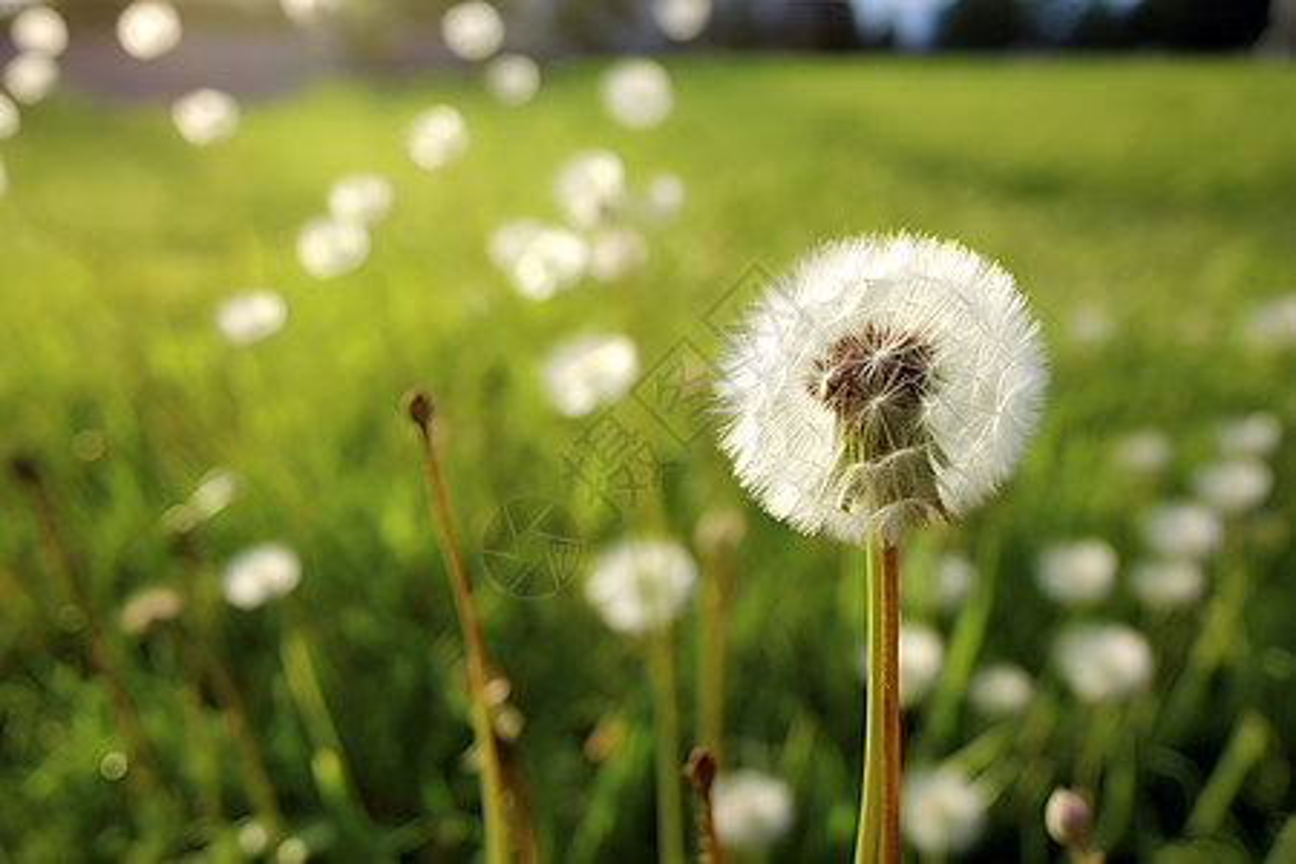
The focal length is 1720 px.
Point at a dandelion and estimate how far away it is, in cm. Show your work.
Location: (588, 372)
Opposite edges: (545, 393), (635, 352)
Apparent size = sqrt((635 - 545)**2 + (393 - 352)**2) = 99 px
Actual size ~ 3.8 cm
Depth = focal length * actual size / apparent size = 1720 * 3.8 / 99 = 66.0 cm
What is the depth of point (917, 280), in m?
0.406
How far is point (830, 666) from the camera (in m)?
0.724
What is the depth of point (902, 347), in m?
0.403
